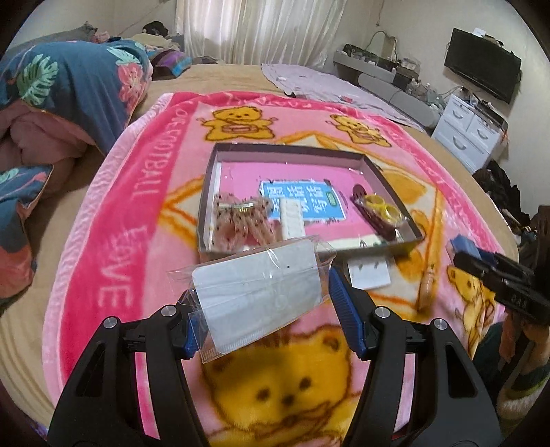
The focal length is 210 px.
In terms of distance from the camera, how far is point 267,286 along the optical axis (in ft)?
0.306

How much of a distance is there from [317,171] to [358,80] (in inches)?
95.30

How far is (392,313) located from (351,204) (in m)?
0.281

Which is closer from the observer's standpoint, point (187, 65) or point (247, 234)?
point (247, 234)

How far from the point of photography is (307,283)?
106 millimetres

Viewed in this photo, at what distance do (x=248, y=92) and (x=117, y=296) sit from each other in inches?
26.57

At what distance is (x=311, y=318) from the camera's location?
0.202m

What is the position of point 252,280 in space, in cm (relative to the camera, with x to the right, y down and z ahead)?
(-0.9, 2.7, 9.0)

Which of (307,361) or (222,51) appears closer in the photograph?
(307,361)

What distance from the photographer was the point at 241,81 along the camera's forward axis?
86.2 cm

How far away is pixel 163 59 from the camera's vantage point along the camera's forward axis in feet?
2.665

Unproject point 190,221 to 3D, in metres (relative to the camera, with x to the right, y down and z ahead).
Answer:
(-0.113, 0.003, 0.270)

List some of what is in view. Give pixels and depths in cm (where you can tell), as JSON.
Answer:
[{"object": "clear-bagged white card", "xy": [258, 296]}, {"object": "quilt", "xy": [65, 86]}, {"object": "tray", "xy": [343, 177], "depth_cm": 39.0}, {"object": "TV", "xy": [481, 71]}, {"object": "blanket", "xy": [113, 220], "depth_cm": 24.7}]

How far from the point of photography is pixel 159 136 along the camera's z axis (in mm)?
405

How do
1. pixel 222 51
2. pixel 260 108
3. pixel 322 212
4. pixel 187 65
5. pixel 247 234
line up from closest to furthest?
1. pixel 247 234
2. pixel 322 212
3. pixel 260 108
4. pixel 187 65
5. pixel 222 51

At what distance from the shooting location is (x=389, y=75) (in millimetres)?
1711

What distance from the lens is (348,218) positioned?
1.023ft

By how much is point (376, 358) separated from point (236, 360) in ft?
0.500
